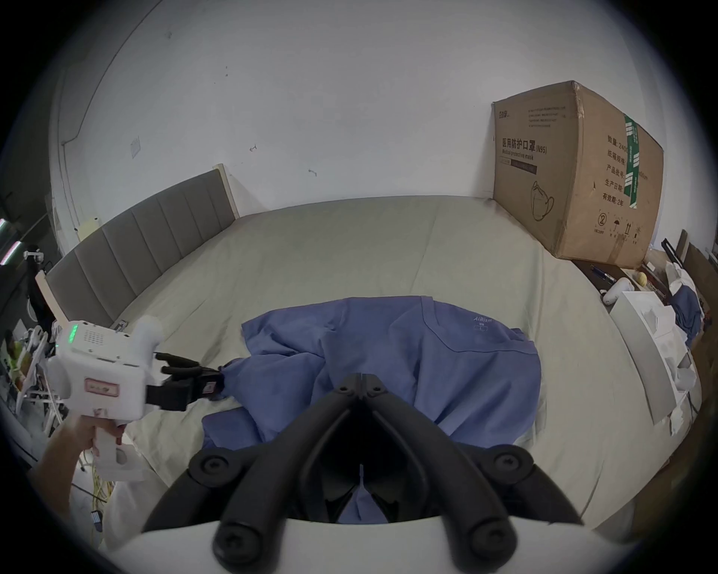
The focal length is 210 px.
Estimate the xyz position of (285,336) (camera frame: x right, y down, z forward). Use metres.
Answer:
(-0.119, 0.080, 0.328)

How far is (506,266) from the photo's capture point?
16.16 inches

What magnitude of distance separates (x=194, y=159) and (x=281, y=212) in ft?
2.820

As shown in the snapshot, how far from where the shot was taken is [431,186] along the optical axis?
3.080 feet

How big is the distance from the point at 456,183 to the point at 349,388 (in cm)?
109.4

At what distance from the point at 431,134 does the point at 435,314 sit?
0.912 meters

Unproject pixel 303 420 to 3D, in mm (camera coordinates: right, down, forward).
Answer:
(-20, 49, 68)

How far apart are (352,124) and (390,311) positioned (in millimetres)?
944

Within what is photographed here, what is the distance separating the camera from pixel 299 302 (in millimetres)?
402

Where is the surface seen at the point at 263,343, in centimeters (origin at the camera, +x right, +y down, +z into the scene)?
(-15.7, 9.2, 32.3)

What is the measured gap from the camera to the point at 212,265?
62.7 cm

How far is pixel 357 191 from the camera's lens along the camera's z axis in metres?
1.028

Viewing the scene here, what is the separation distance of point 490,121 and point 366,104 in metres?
0.589

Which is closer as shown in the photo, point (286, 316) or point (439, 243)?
point (286, 316)

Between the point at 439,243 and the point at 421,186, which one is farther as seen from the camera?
the point at 421,186

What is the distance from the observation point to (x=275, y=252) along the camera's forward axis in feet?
2.002

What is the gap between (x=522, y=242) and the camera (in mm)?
493

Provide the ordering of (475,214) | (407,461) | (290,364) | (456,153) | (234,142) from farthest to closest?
(234,142) → (456,153) → (475,214) → (290,364) → (407,461)

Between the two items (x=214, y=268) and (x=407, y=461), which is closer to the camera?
(x=407, y=461)

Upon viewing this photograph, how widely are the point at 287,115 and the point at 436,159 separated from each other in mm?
780

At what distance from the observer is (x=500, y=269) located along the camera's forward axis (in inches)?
15.87

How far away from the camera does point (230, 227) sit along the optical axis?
40.52 inches

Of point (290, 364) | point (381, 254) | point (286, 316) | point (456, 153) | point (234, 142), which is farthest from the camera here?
point (234, 142)
